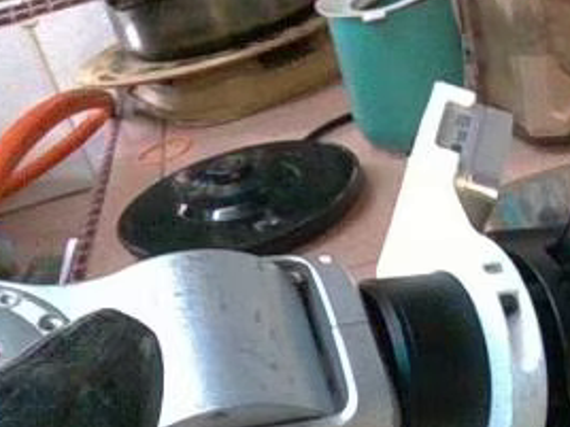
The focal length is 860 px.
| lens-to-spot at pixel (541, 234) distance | 8.7 in. |
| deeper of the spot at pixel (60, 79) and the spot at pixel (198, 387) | The spot at pixel (60, 79). |
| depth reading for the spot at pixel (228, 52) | 28.6 in. |
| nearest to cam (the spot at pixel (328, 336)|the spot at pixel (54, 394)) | The spot at pixel (54, 394). |
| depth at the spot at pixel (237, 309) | 7.4 in. |
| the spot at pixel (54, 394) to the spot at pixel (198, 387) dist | 3.8 in. |
